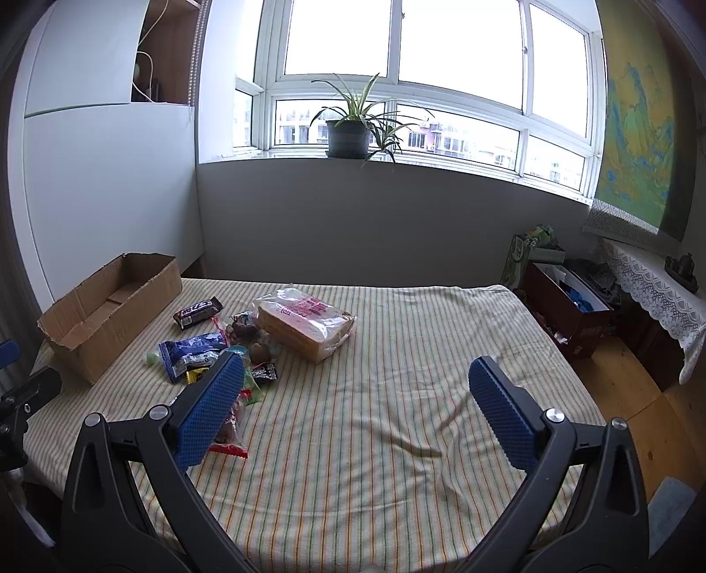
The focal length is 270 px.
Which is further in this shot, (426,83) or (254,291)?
(426,83)

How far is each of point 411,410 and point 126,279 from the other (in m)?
0.552

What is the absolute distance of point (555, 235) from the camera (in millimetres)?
828

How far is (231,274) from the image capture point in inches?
35.79

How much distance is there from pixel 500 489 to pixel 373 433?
0.136 metres

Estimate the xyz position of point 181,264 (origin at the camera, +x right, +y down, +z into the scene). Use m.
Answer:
(-0.535, -0.045, 0.720)

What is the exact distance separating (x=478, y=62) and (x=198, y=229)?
1.752 meters

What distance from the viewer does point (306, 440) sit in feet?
0.697

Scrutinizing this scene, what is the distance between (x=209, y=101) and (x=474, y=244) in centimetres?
104.8

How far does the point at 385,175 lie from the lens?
0.764 m

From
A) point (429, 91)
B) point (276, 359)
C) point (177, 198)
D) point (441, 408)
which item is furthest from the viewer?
point (429, 91)

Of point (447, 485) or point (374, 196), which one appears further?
point (374, 196)

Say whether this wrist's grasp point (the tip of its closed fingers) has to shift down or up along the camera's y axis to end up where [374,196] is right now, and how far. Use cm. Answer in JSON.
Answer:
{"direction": "up", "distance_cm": 28.5}

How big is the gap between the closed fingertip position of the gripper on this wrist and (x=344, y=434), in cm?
14.3

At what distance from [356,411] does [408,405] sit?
0.055 meters

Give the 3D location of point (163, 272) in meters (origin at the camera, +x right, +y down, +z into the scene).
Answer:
(-0.296, -0.009, 0.346)

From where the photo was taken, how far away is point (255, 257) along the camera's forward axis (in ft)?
2.883

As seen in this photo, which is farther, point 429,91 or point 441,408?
point 429,91

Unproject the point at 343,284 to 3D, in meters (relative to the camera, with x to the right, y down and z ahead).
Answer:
(-0.036, 0.018, 0.929)

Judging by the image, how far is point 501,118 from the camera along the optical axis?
126.6 cm

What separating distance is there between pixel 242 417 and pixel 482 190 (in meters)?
0.874

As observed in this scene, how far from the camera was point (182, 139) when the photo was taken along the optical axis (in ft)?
2.024

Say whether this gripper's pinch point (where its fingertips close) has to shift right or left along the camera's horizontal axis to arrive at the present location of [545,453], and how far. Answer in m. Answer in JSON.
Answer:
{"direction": "right", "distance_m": 0.048}

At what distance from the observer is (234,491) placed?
0.156 m

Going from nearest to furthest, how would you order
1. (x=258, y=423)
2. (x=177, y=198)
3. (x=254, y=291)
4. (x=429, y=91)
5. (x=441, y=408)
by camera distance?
1. (x=258, y=423)
2. (x=441, y=408)
3. (x=254, y=291)
4. (x=177, y=198)
5. (x=429, y=91)

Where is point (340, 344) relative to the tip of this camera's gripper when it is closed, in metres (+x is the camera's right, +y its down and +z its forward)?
(-0.018, 0.047, 0.208)

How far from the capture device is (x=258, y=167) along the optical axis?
74.3 cm
